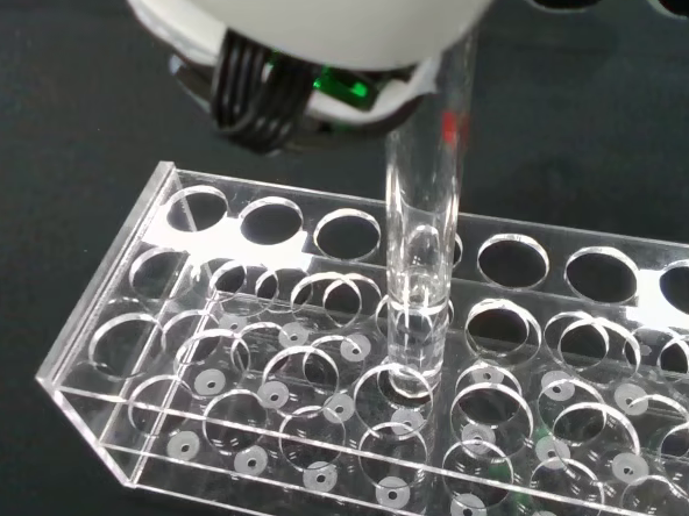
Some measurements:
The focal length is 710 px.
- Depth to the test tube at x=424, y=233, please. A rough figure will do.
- 0.15 m.
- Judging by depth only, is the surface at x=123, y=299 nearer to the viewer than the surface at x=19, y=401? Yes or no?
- Yes.
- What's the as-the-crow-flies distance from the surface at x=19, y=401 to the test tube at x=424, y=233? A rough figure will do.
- 0.18 m.
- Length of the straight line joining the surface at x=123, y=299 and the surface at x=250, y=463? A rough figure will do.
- 0.07 m.
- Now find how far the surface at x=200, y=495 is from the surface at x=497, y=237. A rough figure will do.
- 0.13 m.
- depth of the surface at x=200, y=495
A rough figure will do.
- 0.23 m.
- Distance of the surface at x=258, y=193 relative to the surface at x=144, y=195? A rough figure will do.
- 0.03 m.
